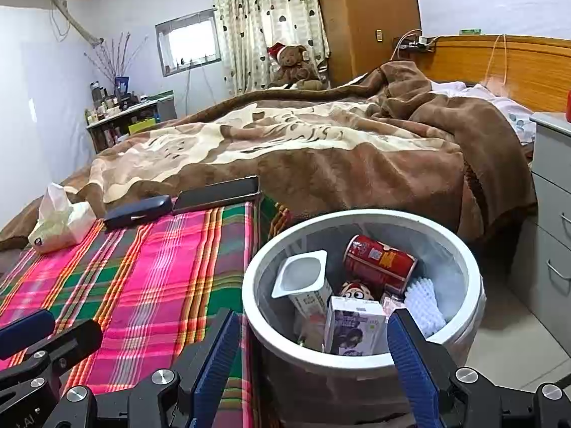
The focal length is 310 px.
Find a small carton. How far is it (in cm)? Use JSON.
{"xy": [354, 326], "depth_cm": 27.5}
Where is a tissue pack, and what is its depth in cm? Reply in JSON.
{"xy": [61, 220], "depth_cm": 45.5}
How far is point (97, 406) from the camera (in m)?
0.062
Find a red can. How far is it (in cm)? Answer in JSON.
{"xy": [380, 263], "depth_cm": 36.0}
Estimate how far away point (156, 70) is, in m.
2.288
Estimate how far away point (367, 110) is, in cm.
127.3
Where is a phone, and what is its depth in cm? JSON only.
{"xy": [217, 194], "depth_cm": 51.9}
